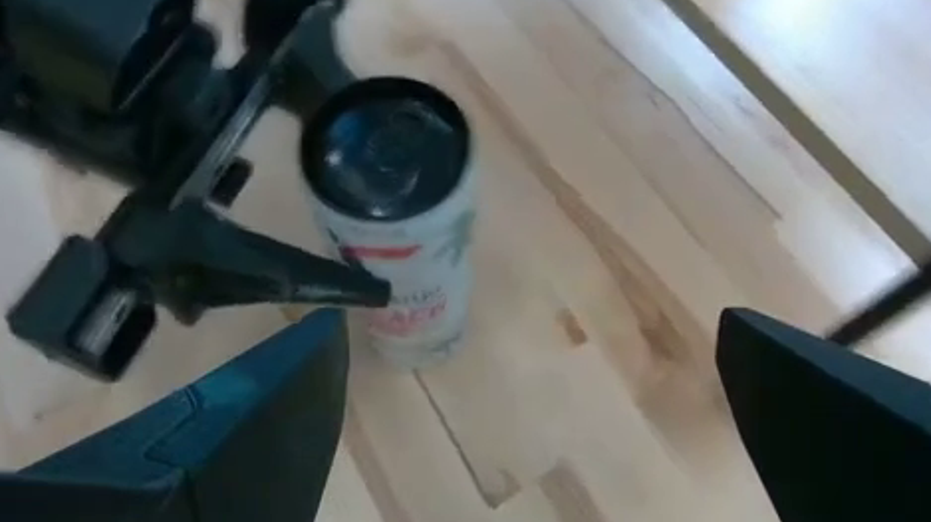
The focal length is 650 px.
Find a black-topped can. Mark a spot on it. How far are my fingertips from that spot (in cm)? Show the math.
Where the fingertips would meet: pixel (551, 348), depth ~ 10.9 cm
Black-topped can: pixel (388, 139), depth ~ 21.4 cm
Forward = object depth - fingertip depth = 21.4 - 10.9 = 10.5 cm
Right of the fingertips ~ -4.4 cm
Down from the fingertips ~ -5.1 cm
Straight-line distance = sqrt(forward**2 + right**2 + down**2) = sqrt(10.5**2 + (-4.4)**2 + (-5.1)**2) = 12.5 cm
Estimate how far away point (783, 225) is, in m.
0.382
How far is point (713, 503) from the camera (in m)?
0.305
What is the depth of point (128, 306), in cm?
21.6
